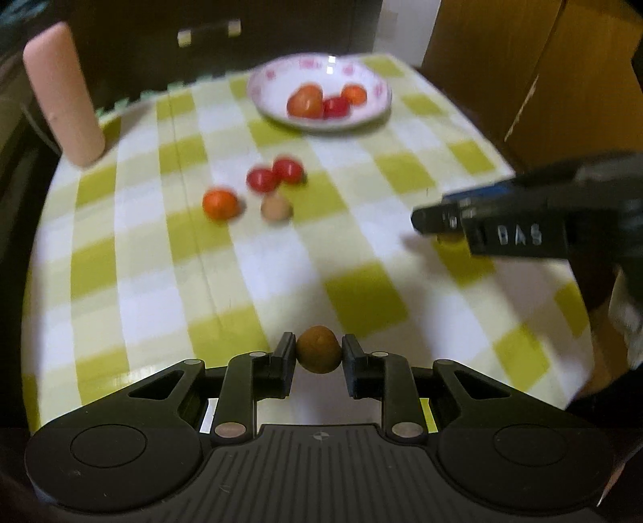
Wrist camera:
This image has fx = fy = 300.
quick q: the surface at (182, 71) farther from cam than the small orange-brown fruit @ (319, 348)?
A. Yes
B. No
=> A
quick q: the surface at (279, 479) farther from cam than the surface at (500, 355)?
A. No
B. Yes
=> A
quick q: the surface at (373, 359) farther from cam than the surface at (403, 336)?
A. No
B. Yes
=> A
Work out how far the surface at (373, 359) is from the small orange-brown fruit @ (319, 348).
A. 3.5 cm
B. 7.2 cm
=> A
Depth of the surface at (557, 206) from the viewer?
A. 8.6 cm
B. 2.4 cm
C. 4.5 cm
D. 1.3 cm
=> A
